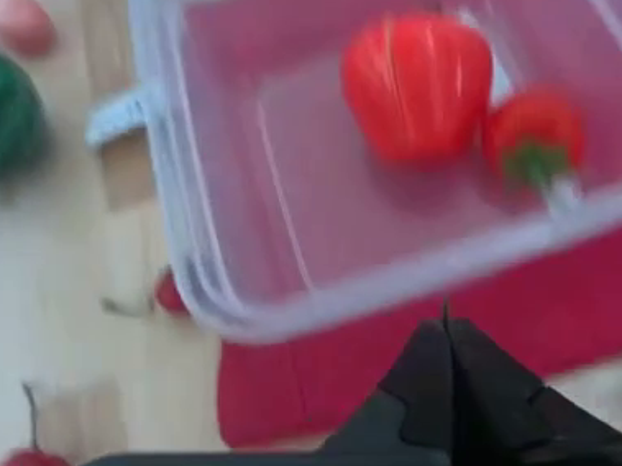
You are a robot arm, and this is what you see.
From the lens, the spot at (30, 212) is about 27 centimeters away.
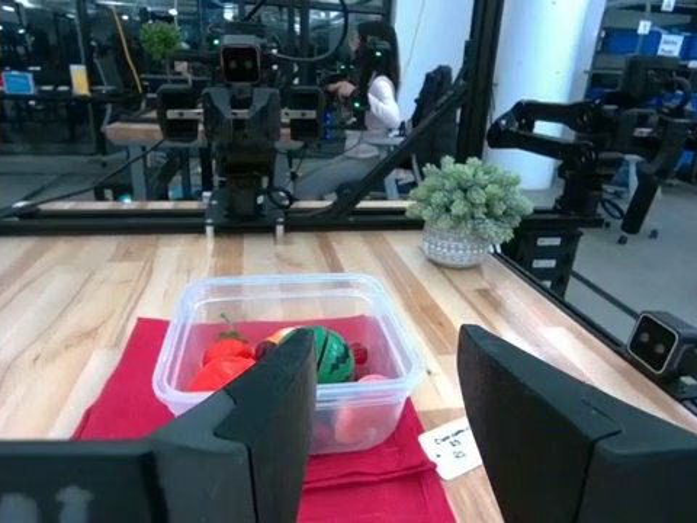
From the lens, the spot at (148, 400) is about 35 centimeters away.
